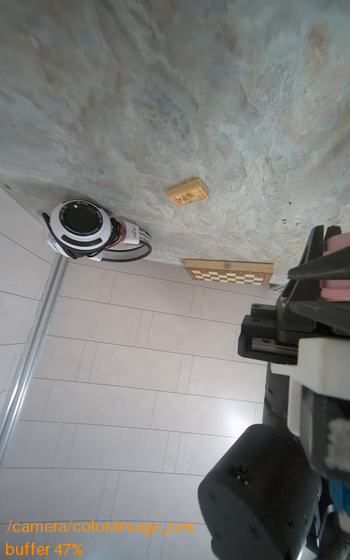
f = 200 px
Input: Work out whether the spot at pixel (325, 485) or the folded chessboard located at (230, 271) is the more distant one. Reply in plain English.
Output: The folded chessboard located at (230, 271) is further.
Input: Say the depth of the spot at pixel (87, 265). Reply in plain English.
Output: 28 in.
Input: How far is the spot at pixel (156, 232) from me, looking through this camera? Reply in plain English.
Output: Close to 19 in.
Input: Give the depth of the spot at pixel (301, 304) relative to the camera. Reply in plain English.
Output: Around 3 in.
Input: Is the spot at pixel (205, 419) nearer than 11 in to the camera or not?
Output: No.
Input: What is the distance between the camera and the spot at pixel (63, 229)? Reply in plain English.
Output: About 14 in.
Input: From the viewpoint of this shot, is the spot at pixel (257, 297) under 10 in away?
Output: No.
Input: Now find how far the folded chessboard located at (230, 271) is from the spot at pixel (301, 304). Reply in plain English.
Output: That's roughly 20 in.
